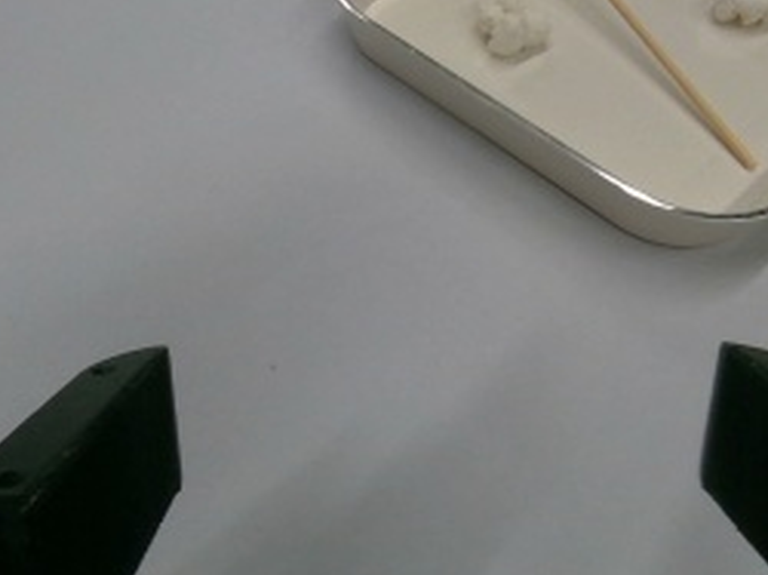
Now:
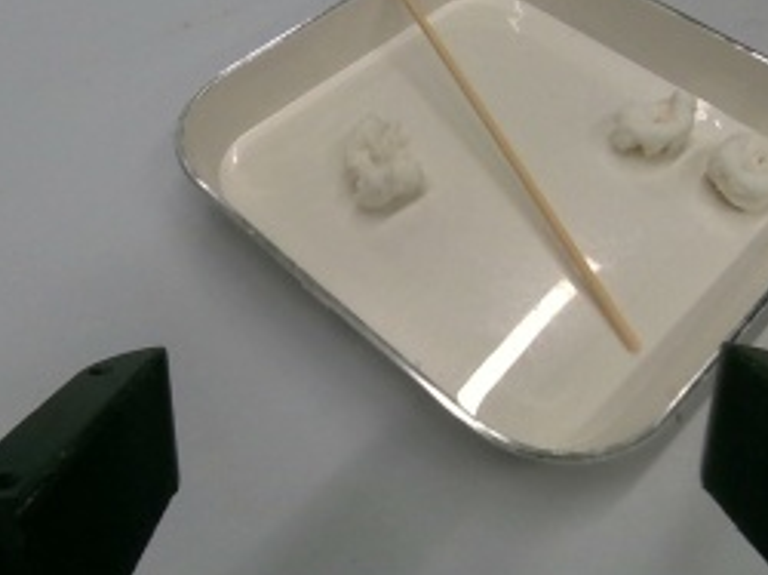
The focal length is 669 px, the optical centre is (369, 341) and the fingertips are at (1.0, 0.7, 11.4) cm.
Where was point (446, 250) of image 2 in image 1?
[574, 91]
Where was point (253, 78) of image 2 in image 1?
out of view
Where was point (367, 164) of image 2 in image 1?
[501, 15]
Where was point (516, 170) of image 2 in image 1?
[629, 34]
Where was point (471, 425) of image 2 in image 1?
[614, 218]
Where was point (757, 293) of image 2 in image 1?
out of view
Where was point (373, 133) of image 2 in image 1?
out of view
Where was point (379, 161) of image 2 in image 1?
[512, 12]
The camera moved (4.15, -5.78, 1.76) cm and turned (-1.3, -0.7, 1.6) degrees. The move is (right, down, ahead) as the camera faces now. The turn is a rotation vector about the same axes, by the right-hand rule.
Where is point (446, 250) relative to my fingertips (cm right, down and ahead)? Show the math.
Same point in image 1: (574, 91)
Lens distortion: small
Corrected for the turn = (574, 91) rotated by (1.3, 0.7, -1.6) degrees = (577, 67)
Shift in y = 67 - 250 = -183 px
Pixels from centre = 67 - 341 = -274 px
Depth = (focal length * move down - pixels from centre * move ahead) / shift = (669 * (-5.78) - (-274) * 1.76) / (-183) = (-3866.82 - (-482.24)) / (-183) = -3384.58 / (-183) = 18.5 cm
Right of the camera = (x - centre x) * depth / focal length = (446 - 369) * 18.5 / 669 = 2.1 cm
Down from the camera = (y - centre y) * depth / focal length = (250 - 341) * 18.5 / 669 = -2.5 cm
Offset = (right, down, depth) - fingertips = (2.1, -2.5, 18.5) - (1.0, 0.7, 11.4) = (1.1, -3.2, 7.1) cm
Between the fingers? no
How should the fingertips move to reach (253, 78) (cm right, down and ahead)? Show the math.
Same point in image 1: out of view, so can't triangulate
Depth by eye ≈ 19.7 cm
Right of the camera = (x - centre x) * depth / focal length = (253 - 369) * 19.7 / 669 = -3.4 cm
Down from the camera = (y - centre y) * depth / focal length = (78 - 341) * 19.7 / 669 = -7.7 cm
Offset = (right, down, depth) - fingertips = (-3.4, -7.7, 19.7) - (1.0, 0.7, 11.4) = (-4.4, -8.4, 8.3) cm
Between the fingers? no
